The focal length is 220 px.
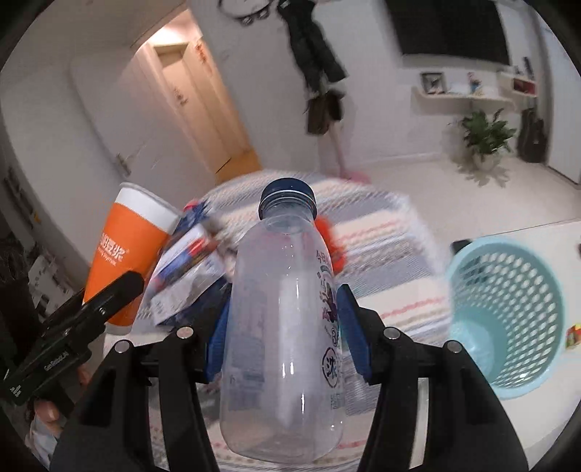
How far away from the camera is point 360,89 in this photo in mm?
1309

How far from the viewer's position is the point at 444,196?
4.017 feet

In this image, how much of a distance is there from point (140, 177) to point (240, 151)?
206.9cm

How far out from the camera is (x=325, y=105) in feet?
3.942

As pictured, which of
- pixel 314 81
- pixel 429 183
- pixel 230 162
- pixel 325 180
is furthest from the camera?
pixel 230 162

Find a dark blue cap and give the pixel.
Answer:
(287, 195)

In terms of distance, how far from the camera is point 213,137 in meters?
2.943

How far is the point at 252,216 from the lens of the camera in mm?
404

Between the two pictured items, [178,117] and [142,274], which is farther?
[178,117]

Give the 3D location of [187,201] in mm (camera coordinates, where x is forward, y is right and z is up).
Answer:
(2035, -1009, 339)

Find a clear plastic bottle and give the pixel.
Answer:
(283, 326)

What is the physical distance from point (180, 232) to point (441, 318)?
39.7cm

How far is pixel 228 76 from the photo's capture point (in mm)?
1382

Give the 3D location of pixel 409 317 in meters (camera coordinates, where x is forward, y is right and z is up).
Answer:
(0.194, 0.122, -0.084)

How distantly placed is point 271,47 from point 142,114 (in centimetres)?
123.3

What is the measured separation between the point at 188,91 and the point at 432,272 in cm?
338.2

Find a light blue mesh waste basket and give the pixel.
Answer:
(508, 320)

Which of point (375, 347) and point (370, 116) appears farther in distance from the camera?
point (370, 116)

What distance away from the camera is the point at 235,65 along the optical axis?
4.299 ft

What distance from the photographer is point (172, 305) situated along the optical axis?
26.3 cm
